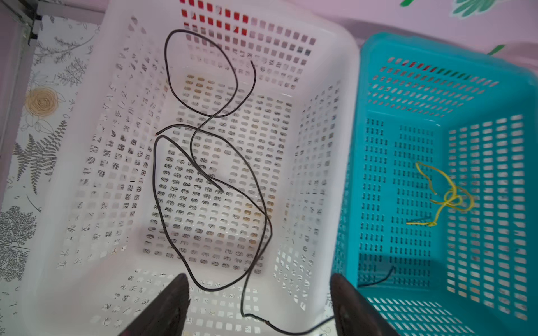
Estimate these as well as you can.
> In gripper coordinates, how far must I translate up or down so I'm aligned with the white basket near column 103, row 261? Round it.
It's 0.09 m down in the gripper's frame.
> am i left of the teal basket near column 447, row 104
Yep
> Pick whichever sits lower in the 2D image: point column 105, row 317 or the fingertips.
In the 2D image, point column 105, row 317 appears lower than the fingertips.
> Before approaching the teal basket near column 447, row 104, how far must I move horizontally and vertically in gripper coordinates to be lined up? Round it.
You'd move 0.30 m right and 0.05 m up.
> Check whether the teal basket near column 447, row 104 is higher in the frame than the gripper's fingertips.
Yep.
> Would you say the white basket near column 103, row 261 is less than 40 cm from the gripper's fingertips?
Yep
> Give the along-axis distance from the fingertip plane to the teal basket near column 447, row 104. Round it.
About 0.25 m, forward only.
